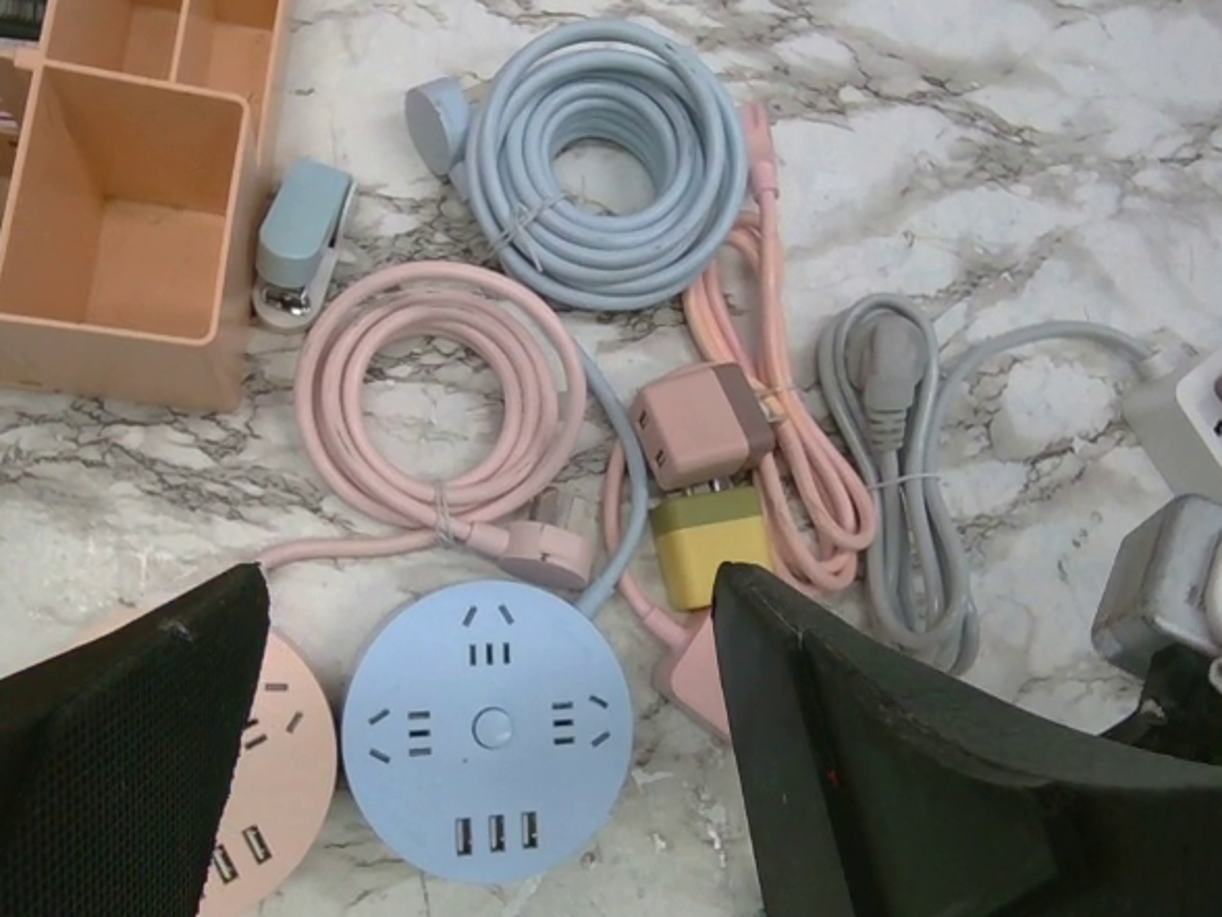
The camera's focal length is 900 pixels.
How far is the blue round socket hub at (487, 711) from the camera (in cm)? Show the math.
True size ≈ 10.6 cm
Edges: (487, 581), (487, 882)
Apparent size = 882 - 581 = 301 px
Depth = focal length × true size / apparent size = 900 × 10.6 / 301 = 31.7 cm
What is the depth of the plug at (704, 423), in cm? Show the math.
True size ≈ 4.8 cm
Edges: (645, 448), (757, 403)
Apparent size = √((757 - 645)² + (448 - 403)²) = 121 px
Depth = focal length × true size / apparent size = 900 × 4.8 / 121 = 35.7 cm
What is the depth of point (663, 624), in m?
0.360
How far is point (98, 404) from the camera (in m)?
0.342
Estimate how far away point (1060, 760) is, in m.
0.069
